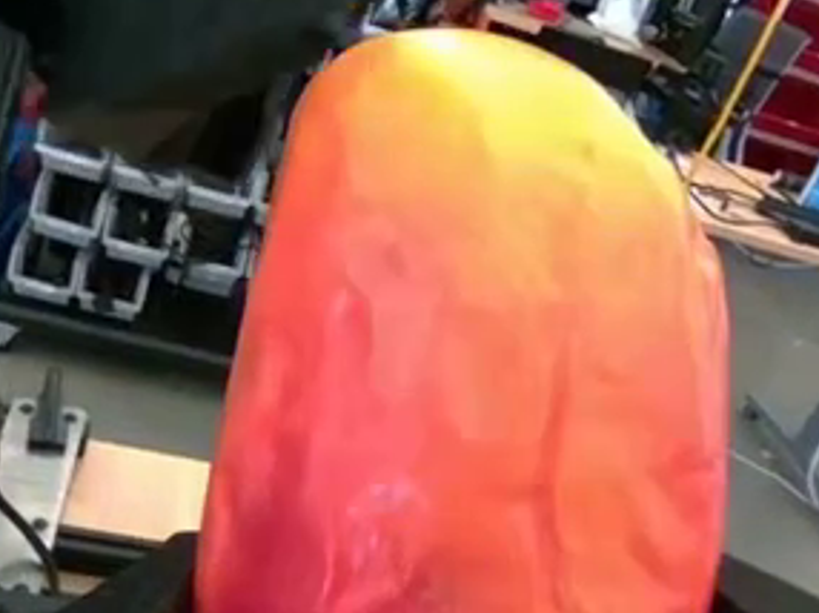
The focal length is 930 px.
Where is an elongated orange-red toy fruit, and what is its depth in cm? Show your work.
Pixel: (468, 517)
Edge pixels: (217, 466), (720, 500)
Apparent span = √((720 − 217)² + (500 − 466)²) = 504 px
Actual span ≈ 4.9 cm
Depth = focal length × actual span / apparent span = 930 × 4.9 / 504 = 9.0 cm
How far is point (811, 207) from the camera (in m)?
2.402
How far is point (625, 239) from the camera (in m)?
0.087
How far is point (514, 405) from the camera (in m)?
0.083
